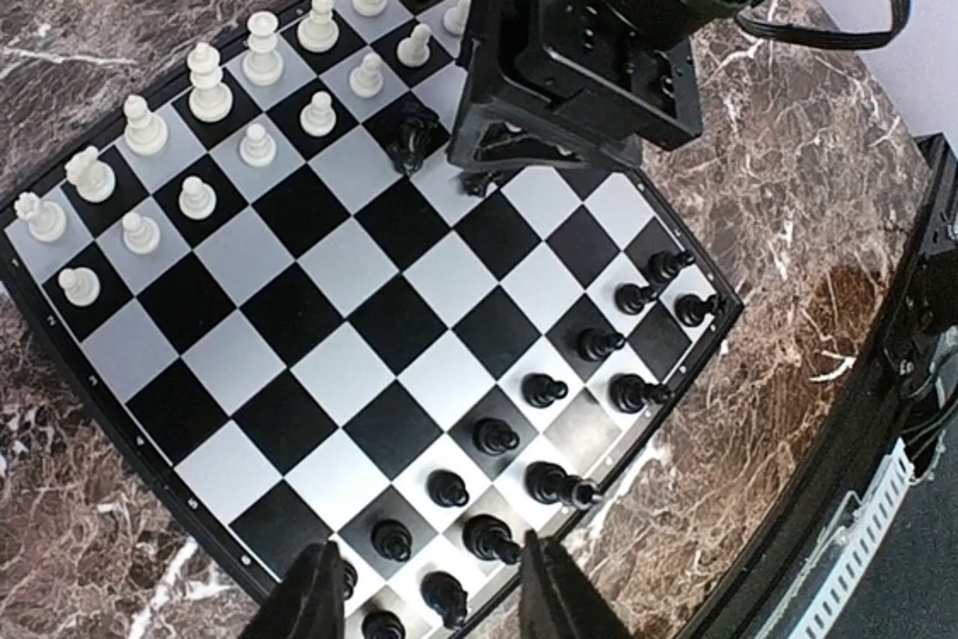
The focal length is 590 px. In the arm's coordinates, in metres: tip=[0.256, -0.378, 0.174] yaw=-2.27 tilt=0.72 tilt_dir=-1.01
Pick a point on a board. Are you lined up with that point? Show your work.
Board: at (305, 355)
Spot straight below the gripper: (340, 477)
Error right in the image: about -0.015 m
Error up in the image: about 0.050 m
Image right, in the arm's axes = (cos(yaw), sin(yaw)) = (cos(-2.27), sin(-2.27)) = (-0.644, -0.765)
Image up, in the arm's axes = (-sin(yaw), cos(yaw)) = (0.765, -0.644)
Move = error right * image right + error up * image up = -0.015 * (-0.644, -0.765) + 0.050 * (0.765, -0.644) = (0.048, -0.021) m
Goal = tip + move = (0.256, -0.378) + (0.048, -0.021) = (0.304, -0.399) m
Distance to move = sqrt(0.048^2 + (-0.021)^2) = 0.052 m
Lined up (within 0.02 m)? 0.052 >= 0.02, so no
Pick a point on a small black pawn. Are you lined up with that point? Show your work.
Small black pawn: at (597, 343)
Spot straight below the gripper: (340, 477)
Error right in the image: about 0.115 m
Error up in the image: about 0.055 m
Image right, in the arm's axes = (cos(yaw), sin(yaw)) = (cos(-2.27), sin(-2.27)) = (-0.644, -0.765)
Image up, in the arm's axes = (-sin(yaw), cos(yaw)) = (0.765, -0.644)
Move = error right * image right + error up * image up = 0.115 * (-0.644, -0.765) + 0.055 * (0.765, -0.644) = (-0.032, -0.123) m
Goal = tip + move = (0.256, -0.378) + (-0.032, -0.123) = (0.224, -0.501) m
Distance to move = sqrt((-0.032)^2 + (-0.123)^2) = 0.127 m
Lined up (within 0.02 m)? 0.127 >= 0.02, so no
